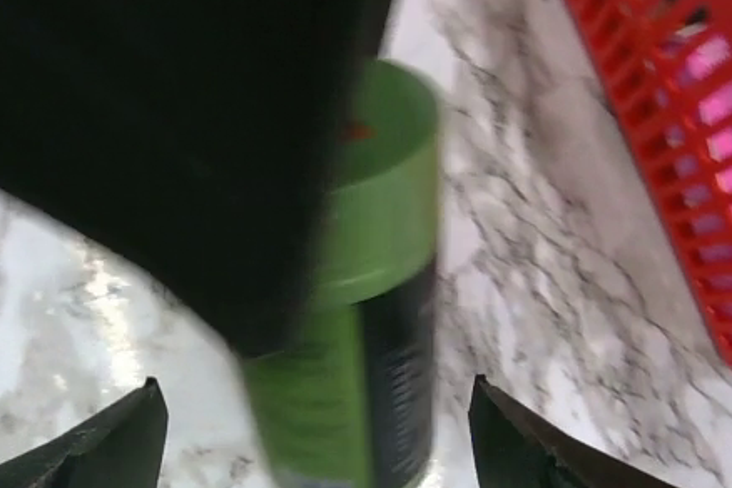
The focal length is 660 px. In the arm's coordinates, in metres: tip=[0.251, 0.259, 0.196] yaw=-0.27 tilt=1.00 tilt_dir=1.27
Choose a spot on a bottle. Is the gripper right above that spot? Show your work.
Bottle: pixel (343, 403)
Going straight down, the gripper lands at: (315, 402)
Gap right in the image ≈ 0.005 m
Gap up in the image ≈ -0.001 m
Image right, in the arm's axes = (cos(yaw), sin(yaw)) = (cos(-0.27), sin(-0.27)) = (0.964, -0.267)
Image up, in the arm's axes = (-sin(yaw), cos(yaw)) = (0.267, 0.964)
Move = gap right × image right + gap up × image up = 0.005 × (0.964, -0.267) + (-0.001) × (0.267, 0.964) = (0.005, -0.002) m
New position = tip + move = (0.251, 0.259) + (0.005, -0.002) = (0.256, 0.257) m
Length of the move = √(0.005² + (-0.002)²) = 0.005 m
Lined up (within 0.02 m)? 0.005 < 0.02, so yes
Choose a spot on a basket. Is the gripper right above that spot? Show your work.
Basket: pixel (726, 20)
Going straight down, the gripper lands at: (315, 402)
Gap right in the image ≈ 0.148 m
Gap up in the image ≈ 0.132 m
Image right, in the arm's axes = (cos(yaw), sin(yaw)) = (cos(-0.27), sin(-0.27)) = (0.964, -0.267)
Image up, in the arm's axes = (-sin(yaw), cos(yaw)) = (0.267, 0.964)
Move = gap right × image right + gap up × image up = 0.148 × (0.964, -0.267) + 0.132 × (0.267, 0.964) = (0.178, 0.088) m
New position = tip + move = (0.251, 0.259) + (0.178, 0.088) = (0.429, 0.347) m
Length of the move = √(0.178² + 0.088²) = 0.199 m
Lined up (within 0.02 m)? 0.199 ≥ 0.02, so no
